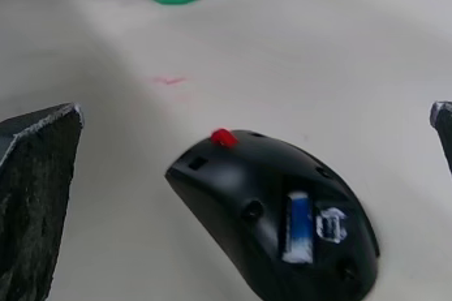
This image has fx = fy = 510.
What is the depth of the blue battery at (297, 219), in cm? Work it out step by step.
Physical span ≈ 3.0 cm
Edge pixels: (297, 190), (297, 263)
Apparent span = 263 − 190 = 73 px
Distance from the camera = focal length × physical span ÷ apparent span = 510 × 3.0 ÷ 73 = 21.0 cm
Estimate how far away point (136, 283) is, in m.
0.212
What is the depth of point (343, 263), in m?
0.196
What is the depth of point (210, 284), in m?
0.211
